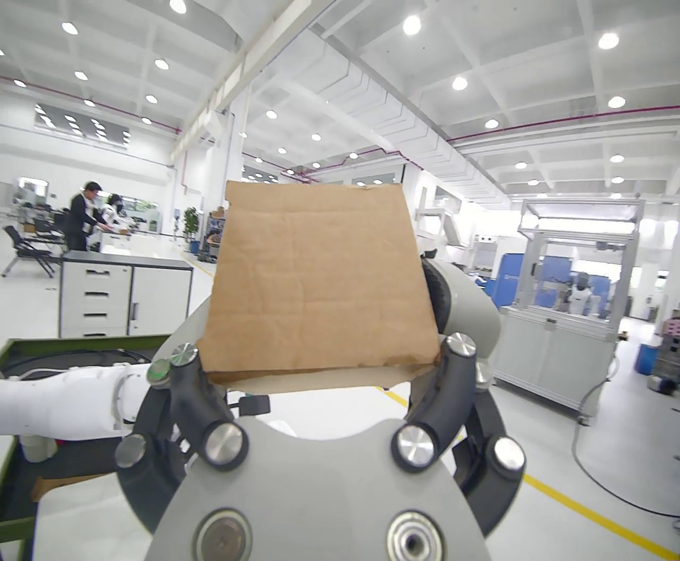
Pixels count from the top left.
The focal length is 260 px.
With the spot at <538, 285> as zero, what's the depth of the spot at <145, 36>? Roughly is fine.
~0.9 metres
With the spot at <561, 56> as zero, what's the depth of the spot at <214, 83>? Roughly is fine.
~1.8 metres
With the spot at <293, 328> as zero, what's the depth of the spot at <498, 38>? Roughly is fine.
~2.9 metres
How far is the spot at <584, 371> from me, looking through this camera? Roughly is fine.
~2.3 metres
